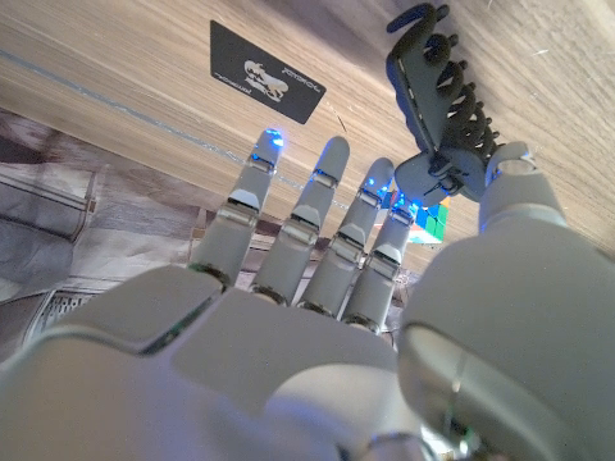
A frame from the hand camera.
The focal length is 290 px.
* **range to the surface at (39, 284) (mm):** 520
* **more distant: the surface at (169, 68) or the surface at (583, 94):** surface at (169, 68)
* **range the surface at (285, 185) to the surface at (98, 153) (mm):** 381
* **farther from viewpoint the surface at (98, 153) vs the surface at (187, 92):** surface at (98, 153)
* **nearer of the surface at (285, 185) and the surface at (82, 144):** surface at (285, 185)
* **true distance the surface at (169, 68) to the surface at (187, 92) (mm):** 28
